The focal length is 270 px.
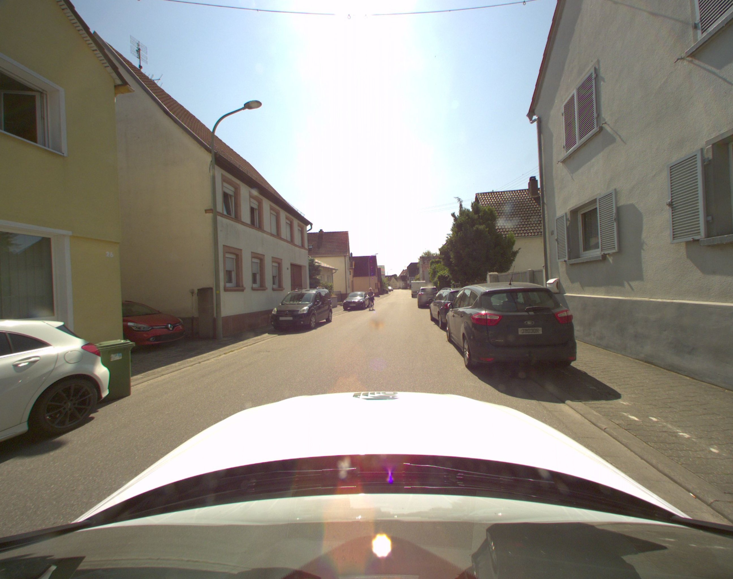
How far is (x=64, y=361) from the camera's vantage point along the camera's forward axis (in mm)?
3351

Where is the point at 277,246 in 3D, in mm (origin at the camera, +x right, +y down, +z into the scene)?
(-5142, -2212, 14936)

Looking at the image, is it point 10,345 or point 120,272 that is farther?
point 120,272

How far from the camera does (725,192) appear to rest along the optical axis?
3.58 metres

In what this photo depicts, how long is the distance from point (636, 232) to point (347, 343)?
21.9 ft

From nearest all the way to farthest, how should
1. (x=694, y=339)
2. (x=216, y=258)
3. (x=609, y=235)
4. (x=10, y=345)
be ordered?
(x=10, y=345) → (x=694, y=339) → (x=609, y=235) → (x=216, y=258)

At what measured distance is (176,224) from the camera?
399 inches

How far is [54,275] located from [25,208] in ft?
4.66

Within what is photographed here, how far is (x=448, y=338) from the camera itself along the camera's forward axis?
25.4ft

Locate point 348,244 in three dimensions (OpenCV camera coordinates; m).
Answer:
(-3.50, -6.30, 40.91)

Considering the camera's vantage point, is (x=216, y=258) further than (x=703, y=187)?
Yes

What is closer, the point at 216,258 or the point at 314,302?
the point at 216,258

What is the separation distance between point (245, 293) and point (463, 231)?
1352cm

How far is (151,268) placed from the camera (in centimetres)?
1026

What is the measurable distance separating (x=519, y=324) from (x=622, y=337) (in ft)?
8.05

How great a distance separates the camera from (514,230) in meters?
18.3

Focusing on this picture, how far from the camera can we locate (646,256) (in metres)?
4.66

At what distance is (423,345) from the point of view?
727 centimetres

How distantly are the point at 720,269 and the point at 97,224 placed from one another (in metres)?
10.9

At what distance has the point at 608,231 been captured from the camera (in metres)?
5.43

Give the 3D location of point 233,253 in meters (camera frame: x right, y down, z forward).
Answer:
(-5.65, -1.40, 11.21)

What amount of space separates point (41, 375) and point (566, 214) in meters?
9.91

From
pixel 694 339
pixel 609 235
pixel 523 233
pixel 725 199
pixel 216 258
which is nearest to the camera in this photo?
pixel 725 199
